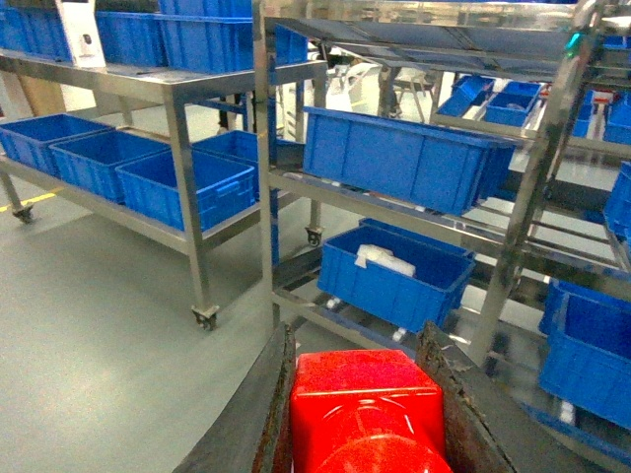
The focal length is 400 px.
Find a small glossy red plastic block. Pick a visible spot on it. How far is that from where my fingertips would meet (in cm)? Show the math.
Where the fingertips would meet: pixel (355, 336), depth ~ 10.1 cm
Small glossy red plastic block: pixel (366, 409), depth ~ 8.0 cm
Forward = object depth - fingertip depth = 8.0 - 10.1 = -2.1 cm
Right of the fingertips ~ 0.0 cm
Down from the fingertips ~ 1.0 cm
Distance = sqrt(forward**2 + right**2 + down**2) = sqrt((-2.1)**2 + 0.0**2 + 1.0**2) = 2.3 cm
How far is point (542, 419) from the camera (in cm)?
92.7
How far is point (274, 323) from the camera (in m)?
1.369
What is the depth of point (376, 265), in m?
1.160
